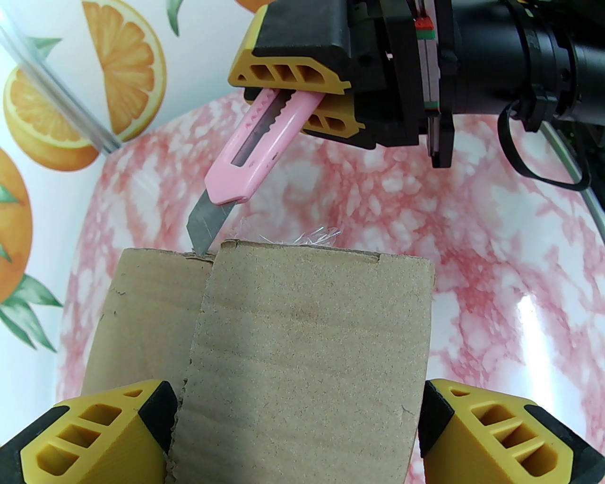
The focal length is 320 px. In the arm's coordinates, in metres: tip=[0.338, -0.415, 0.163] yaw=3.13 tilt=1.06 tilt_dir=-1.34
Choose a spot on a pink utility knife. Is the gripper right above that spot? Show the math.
Pink utility knife: pixel (278, 115)
Where the gripper would land: (277, 390)
Error right in the image ≈ 0.008 m
Error up in the image ≈ 0.105 m
Image right, in the arm's axes = (cos(yaw), sin(yaw)) = (cos(3.13), sin(3.13)) = (-1.000, 0.012)
Image up, in the arm's axes = (-sin(yaw), cos(yaw)) = (-0.012, -1.000)
Move = error right × image right + error up × image up = 0.008 × (-1.000, 0.012) + 0.105 × (-0.012, -1.000) = (-0.009, -0.105) m
Target = tip + move = (0.338, -0.415) + (-0.009, -0.105) = (0.329, -0.520) m
Distance to move = √((-0.009)² + (-0.105)²) = 0.105 m
Lined up (within 0.02 m)? 0.105 ≥ 0.02, so no
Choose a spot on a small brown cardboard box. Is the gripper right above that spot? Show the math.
Small brown cardboard box: pixel (293, 355)
Where the gripper would land: (277, 390)
Error right in the image ≈ 0.012 m
Error up in the image ≈ 0.008 m
Image right, in the arm's axes = (cos(yaw), sin(yaw)) = (cos(3.13), sin(3.13)) = (-1.000, 0.012)
Image up, in the arm's axes = (-sin(yaw), cos(yaw)) = (-0.012, -1.000)
Move = error right × image right + error up × image up = 0.012 × (-1.000, 0.012) + 0.008 × (-0.012, -1.000) = (-0.012, -0.008) m
Target = tip + move = (0.338, -0.415) + (-0.012, -0.008) = (0.326, -0.423) m
Distance to move = √((-0.012)² + (-0.008)²) = 0.014 m
Lined up (within 0.02 m)? 0.014 < 0.02, so yes
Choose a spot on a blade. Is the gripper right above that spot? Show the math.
Blade: pixel (206, 217)
Where the gripper would land: (277, 390)
Error right in the image ≈ -0.028 m
Error up in the image ≈ 0.068 m
Image right, in the arm's axes = (cos(yaw), sin(yaw)) = (cos(3.13), sin(3.13)) = (-1.000, 0.012)
Image up, in the arm's axes = (-sin(yaw), cos(yaw)) = (-0.012, -1.000)
Move = error right × image right + error up × image up = -0.028 × (-1.000, 0.012) + 0.068 × (-0.012, -1.000) = (0.027, -0.068) m
Target = tip + move = (0.338, -0.415) + (0.027, -0.068) = (0.365, -0.483) m
Distance to move = √(0.027² + (-0.068)²) = 0.073 m
Lined up (within 0.02 m)? 0.073 ≥ 0.02, so no
